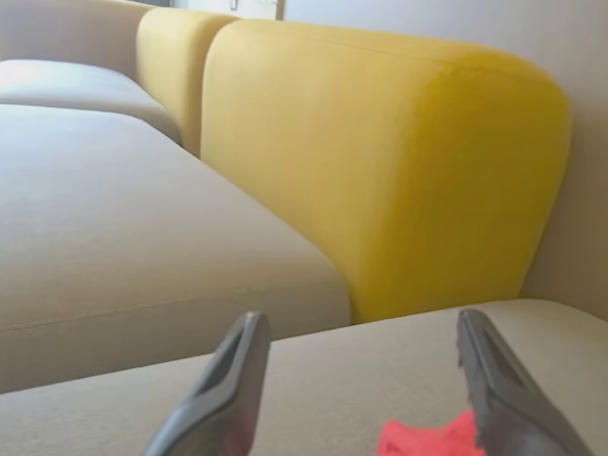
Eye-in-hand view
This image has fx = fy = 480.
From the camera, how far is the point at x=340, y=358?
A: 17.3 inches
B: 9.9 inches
A

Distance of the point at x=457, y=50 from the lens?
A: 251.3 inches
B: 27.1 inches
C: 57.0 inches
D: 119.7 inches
B

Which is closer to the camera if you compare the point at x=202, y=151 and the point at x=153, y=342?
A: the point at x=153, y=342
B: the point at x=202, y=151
A

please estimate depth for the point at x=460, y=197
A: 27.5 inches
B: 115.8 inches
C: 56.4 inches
A

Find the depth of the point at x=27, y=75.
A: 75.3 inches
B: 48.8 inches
A

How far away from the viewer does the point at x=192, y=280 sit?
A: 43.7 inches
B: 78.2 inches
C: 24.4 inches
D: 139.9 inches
C

